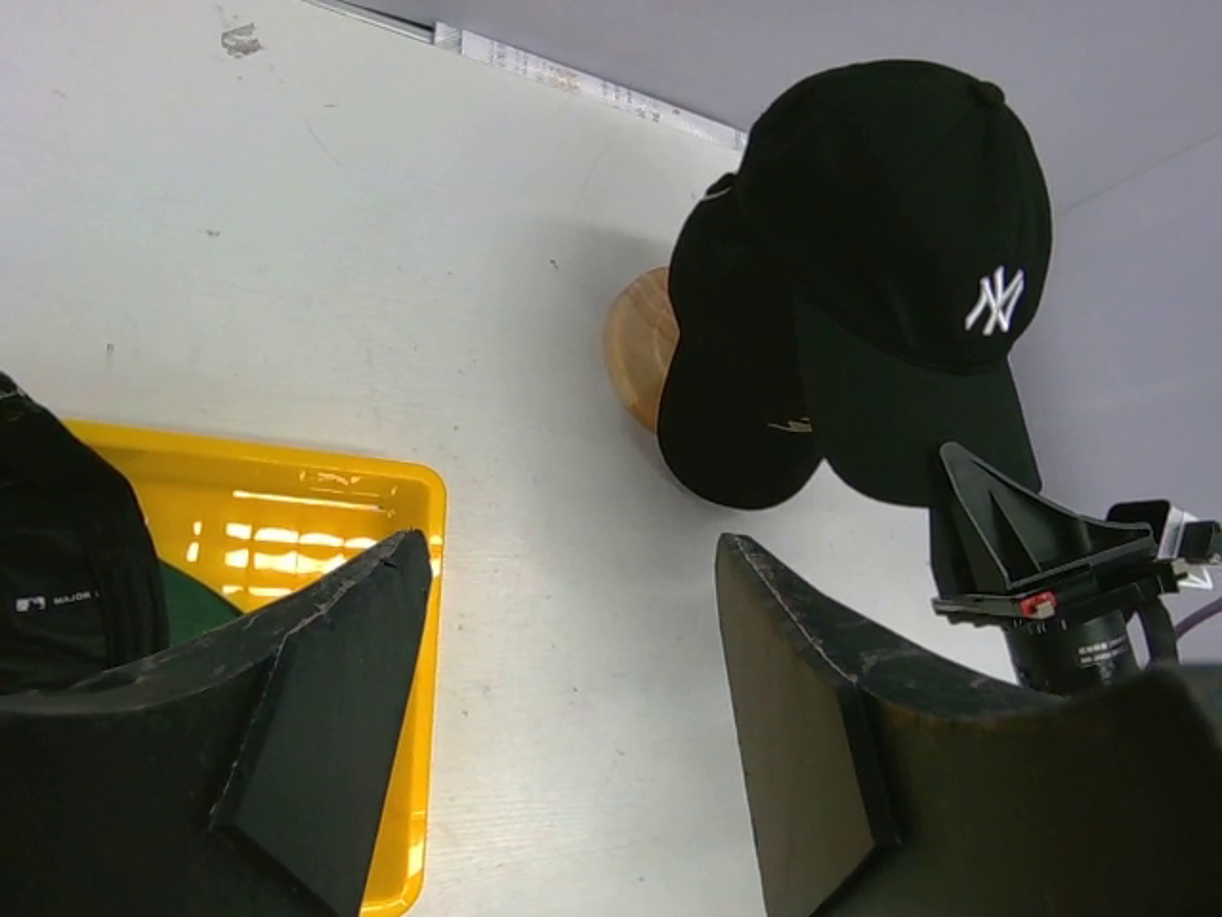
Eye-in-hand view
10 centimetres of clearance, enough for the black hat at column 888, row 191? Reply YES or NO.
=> NO
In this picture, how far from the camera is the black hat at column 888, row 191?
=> roughly 38 centimetres
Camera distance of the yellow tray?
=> roughly 46 centimetres
